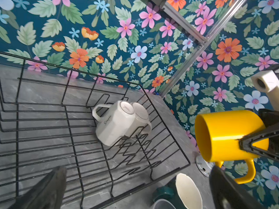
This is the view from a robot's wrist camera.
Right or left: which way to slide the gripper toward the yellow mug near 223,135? Right
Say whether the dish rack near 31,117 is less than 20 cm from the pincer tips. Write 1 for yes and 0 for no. 0
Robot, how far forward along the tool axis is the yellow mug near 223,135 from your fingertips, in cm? Around 11.9 cm
